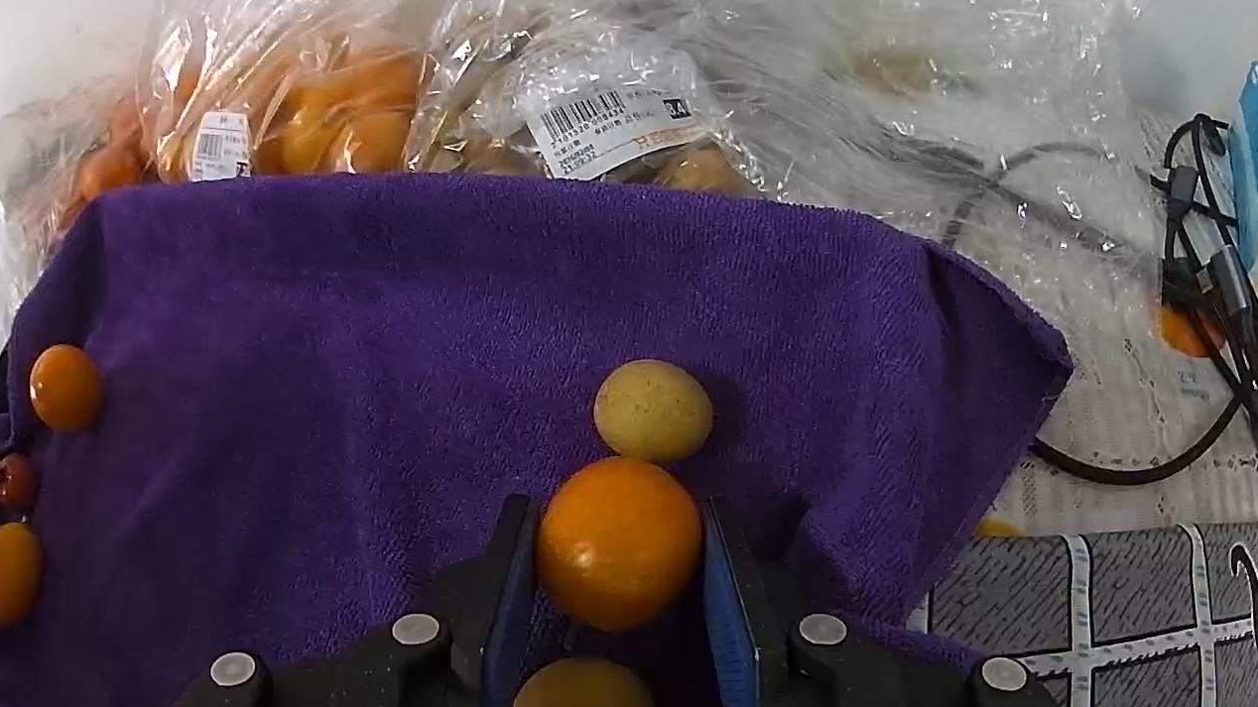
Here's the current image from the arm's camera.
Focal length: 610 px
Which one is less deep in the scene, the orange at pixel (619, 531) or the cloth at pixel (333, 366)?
the orange
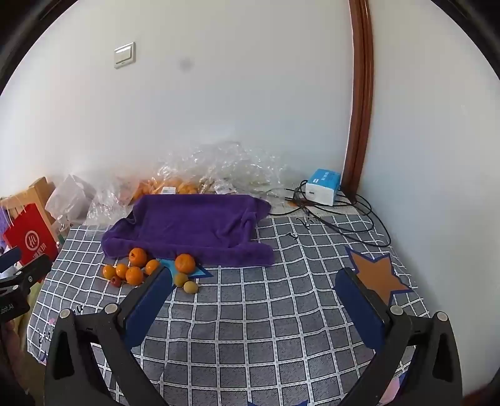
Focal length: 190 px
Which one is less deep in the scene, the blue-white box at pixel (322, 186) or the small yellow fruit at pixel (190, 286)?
the small yellow fruit
